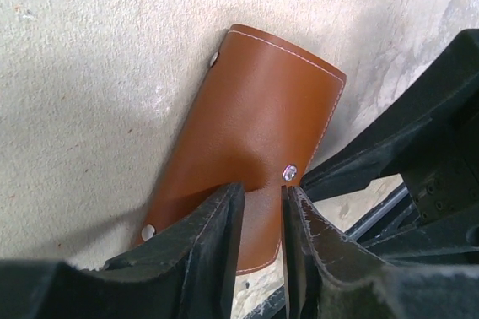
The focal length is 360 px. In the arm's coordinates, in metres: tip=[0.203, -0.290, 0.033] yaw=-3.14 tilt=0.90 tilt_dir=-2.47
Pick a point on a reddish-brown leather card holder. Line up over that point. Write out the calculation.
Reddish-brown leather card holder: pixel (261, 110)
Where the gripper would land: (248, 186)
Offset right in the picture ≈ 0.007 m
Offset up in the picture ≈ 0.032 m
Picture right, in the arm's axes = (cos(yaw), sin(yaw)) = (cos(-3.14), sin(-3.14)) = (-1.000, -0.002)
Picture up, in the arm's axes = (-sin(yaw), cos(yaw)) = (0.002, -1.000)
Move = offset right * picture right + offset up * picture up = 0.007 * (-1.000, -0.002) + 0.032 * (0.002, -1.000) = (-0.007, -0.032) m
Goal = tip + move = (0.203, -0.290) + (-0.007, -0.032) = (0.196, -0.322) m
Distance to move = sqrt((-0.007)^2 + (-0.032)^2) = 0.033 m
Lined up already (within 0.02 m)? 0.033 >= 0.02, so no
